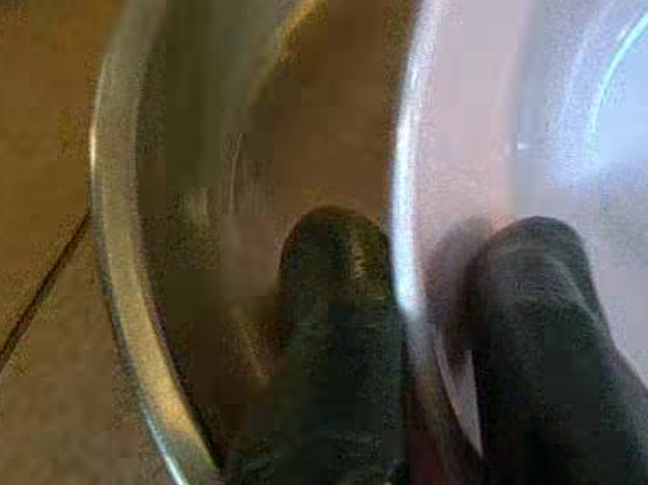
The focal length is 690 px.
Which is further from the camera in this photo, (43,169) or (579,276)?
(43,169)

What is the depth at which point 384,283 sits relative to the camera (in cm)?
7.9

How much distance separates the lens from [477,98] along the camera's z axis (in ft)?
0.305

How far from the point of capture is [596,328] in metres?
0.071

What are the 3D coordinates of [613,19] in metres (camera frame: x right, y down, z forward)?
(0.046, -0.035, 0.104)

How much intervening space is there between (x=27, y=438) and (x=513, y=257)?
0.253ft

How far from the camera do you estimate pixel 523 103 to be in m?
0.101

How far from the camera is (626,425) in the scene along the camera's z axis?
59mm

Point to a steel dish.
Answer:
(161, 191)

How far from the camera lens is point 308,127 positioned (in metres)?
0.131

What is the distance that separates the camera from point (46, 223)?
0.130 metres

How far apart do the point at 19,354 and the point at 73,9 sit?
0.091m

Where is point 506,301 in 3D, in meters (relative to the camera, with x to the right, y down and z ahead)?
(0.021, 0.007, 0.076)

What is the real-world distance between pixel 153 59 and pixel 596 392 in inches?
3.06

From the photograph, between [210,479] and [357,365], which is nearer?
[357,365]

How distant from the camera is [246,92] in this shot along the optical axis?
0.133m

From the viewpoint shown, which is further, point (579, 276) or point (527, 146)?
point (527, 146)

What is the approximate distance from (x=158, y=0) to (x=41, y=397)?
0.064 metres
